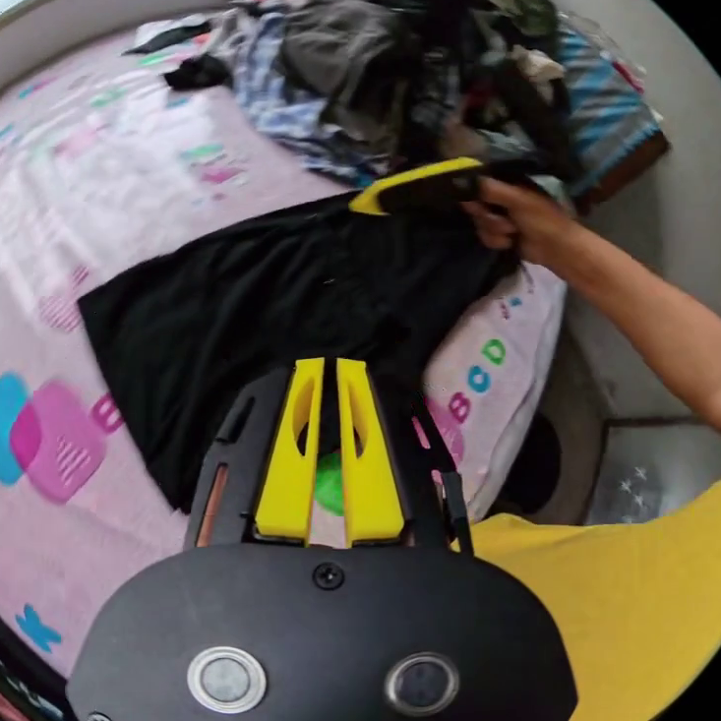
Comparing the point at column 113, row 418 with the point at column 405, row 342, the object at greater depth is the point at column 405, row 342.
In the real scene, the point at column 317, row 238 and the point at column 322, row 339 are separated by 7 inches, point to point.
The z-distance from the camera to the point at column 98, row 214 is 12 inches.
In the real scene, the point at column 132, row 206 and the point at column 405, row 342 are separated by 20 inches, point to point.
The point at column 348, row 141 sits 19 inches from the camera.
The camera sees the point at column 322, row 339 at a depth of 14 inches.
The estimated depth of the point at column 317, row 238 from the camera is 16 inches.
